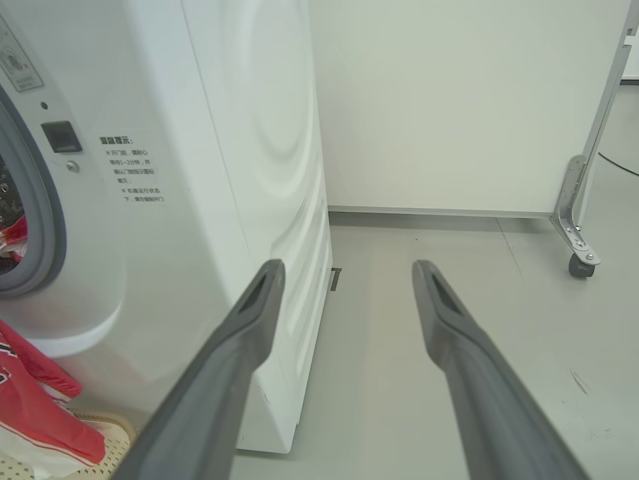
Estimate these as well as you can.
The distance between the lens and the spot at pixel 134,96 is 7.2 inches.
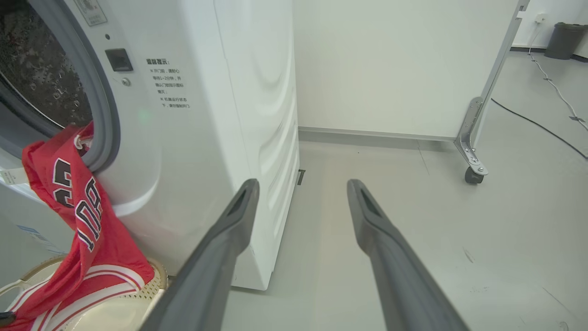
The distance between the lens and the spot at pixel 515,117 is 41.4 inches.
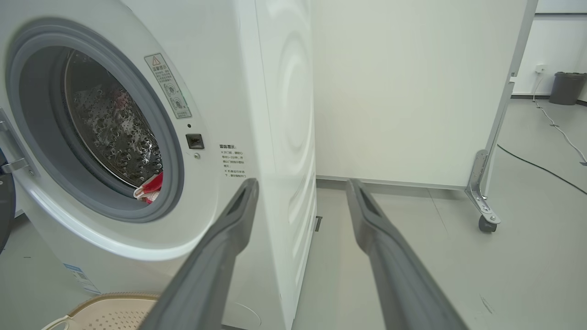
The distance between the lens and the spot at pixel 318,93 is 31.0 inches.
